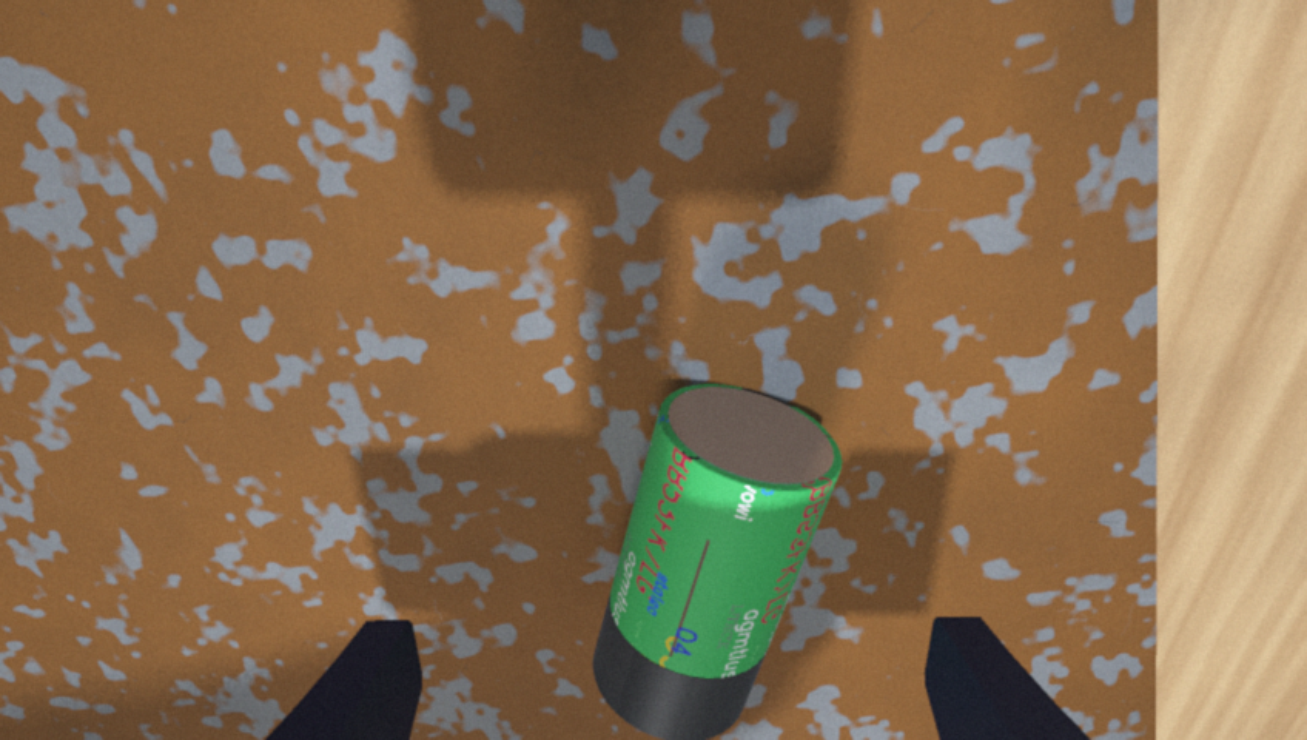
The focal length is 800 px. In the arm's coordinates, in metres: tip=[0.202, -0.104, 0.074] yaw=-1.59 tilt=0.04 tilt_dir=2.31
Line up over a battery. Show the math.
Battery: pixel (711, 557)
Where the gripper would land: (674, 537)
Offset right in the picture: about 0.006 m
Offset up in the picture: about -0.002 m
Picture right, in the arm's axes = (cos(yaw), sin(yaw)) = (cos(-1.59), sin(-1.59)) = (-0.019, -1.000)
Picture up, in the arm's axes = (-sin(yaw), cos(yaw)) = (1.000, -0.019)
Move = offset right * picture right + offset up * picture up = 0.006 * (-0.019, -1.000) + (-0.002) * (1.000, -0.019) = (-0.002, -0.006) m
Goal = tip + move = (0.202, -0.104) + (-0.002, -0.006) = (0.200, -0.110) m
Distance to move = sqrt((-0.002)^2 + (-0.006)^2) = 0.006 m
Lined up to begin with (within 0.02 m)? 0.006 < 0.02, so yes
